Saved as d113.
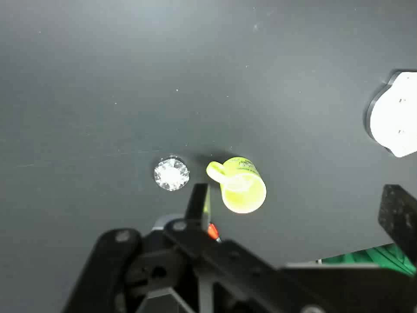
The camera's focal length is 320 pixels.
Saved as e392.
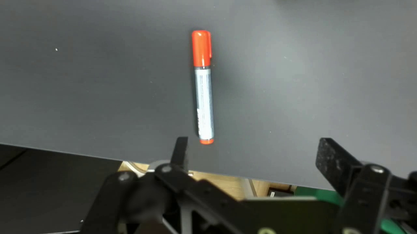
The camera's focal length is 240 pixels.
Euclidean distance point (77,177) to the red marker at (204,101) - 72.2cm
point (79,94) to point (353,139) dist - 34.8cm
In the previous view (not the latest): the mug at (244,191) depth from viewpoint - 65.8cm
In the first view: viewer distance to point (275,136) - 68.0cm
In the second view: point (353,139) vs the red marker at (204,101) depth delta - 4.6cm
